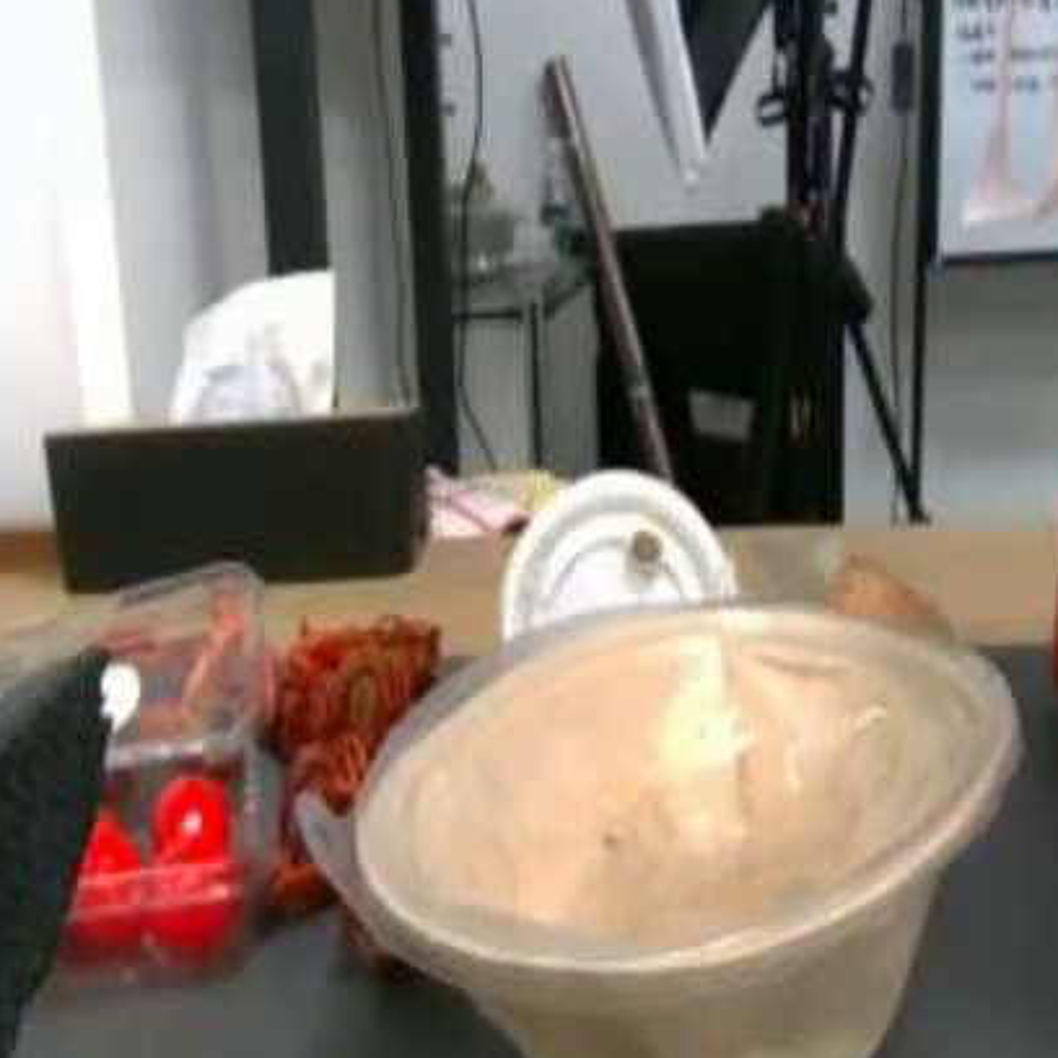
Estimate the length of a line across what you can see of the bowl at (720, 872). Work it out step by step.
Physical span ≈ 13.5 cm
Opposite edges: (409, 721), (910, 965)
Apparent span = √((910 − 409)² + (965 − 721)²) = 557 px
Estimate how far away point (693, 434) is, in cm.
280.2
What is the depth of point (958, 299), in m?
2.793
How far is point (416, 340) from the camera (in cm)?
150.1
